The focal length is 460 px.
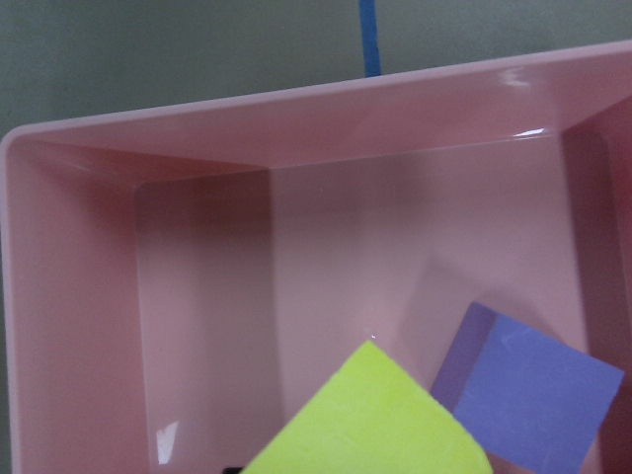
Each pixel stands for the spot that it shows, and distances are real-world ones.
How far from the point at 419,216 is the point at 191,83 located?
17.6 centimetres

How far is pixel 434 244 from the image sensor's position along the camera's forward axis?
10.87 inches

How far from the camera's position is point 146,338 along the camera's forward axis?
302 mm

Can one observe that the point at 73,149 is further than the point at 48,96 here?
No

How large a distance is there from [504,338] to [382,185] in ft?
0.386

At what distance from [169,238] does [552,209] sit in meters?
0.239

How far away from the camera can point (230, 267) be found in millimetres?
295

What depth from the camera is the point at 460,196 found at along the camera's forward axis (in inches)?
10.83

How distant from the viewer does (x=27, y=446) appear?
209 millimetres

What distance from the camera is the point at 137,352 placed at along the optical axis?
29.7cm

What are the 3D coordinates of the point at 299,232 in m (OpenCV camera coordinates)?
(-0.010, -0.002, 0.289)

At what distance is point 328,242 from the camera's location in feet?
0.938

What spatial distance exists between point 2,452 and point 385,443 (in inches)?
12.91

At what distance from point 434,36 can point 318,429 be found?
25.3 centimetres

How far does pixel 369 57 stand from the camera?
29.0 cm

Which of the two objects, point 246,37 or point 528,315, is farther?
point 246,37

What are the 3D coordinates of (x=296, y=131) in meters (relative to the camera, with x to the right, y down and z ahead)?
(-0.010, -0.054, 0.237)

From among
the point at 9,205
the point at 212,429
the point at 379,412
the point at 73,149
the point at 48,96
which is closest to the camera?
the point at 379,412

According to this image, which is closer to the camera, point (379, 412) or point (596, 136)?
point (379, 412)

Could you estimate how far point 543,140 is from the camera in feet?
0.881

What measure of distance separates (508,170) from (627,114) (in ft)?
0.211

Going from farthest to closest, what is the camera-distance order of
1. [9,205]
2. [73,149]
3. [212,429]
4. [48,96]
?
[48,96] > [212,429] > [73,149] > [9,205]

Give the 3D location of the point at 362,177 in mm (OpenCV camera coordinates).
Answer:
(29, -36, 285)
